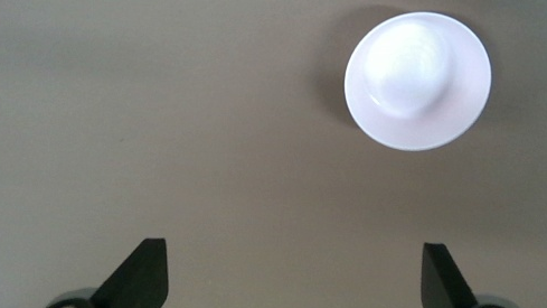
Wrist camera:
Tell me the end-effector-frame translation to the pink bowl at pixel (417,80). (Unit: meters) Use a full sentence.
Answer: The arm brings its fingertips to the pink bowl at pixel (417,80) by translating the gripper 0.099m to the right, 0.063m up and 0.246m forward.
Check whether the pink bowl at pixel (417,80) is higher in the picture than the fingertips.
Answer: Yes.
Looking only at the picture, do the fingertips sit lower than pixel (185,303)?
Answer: No.
